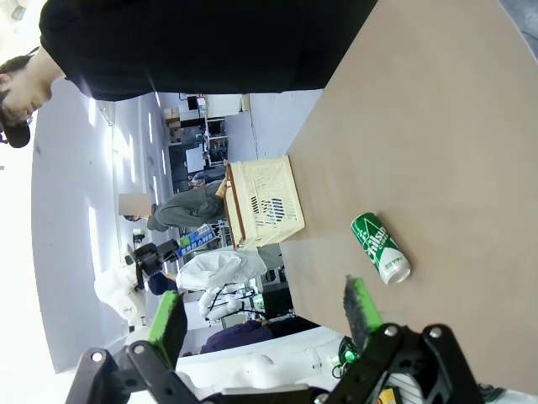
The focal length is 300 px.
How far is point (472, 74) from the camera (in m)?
0.27
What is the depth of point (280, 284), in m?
3.04
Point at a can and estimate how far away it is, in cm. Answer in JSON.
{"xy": [392, 267], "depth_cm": 44.5}
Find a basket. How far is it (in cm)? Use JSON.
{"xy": [264, 214], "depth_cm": 91.0}
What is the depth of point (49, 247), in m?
2.12
